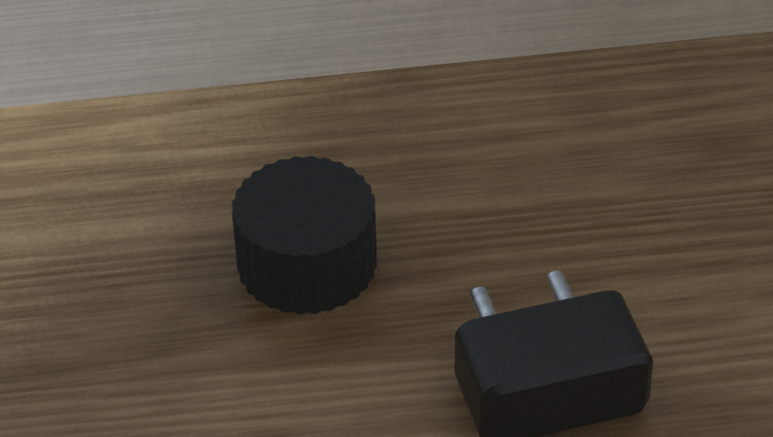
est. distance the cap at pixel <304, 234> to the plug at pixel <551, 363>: 7.0 cm
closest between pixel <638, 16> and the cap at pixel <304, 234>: the cap at pixel <304, 234>
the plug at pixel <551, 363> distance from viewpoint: 48.2 cm
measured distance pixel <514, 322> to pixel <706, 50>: 13.4 cm
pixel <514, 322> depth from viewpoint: 49.1 cm
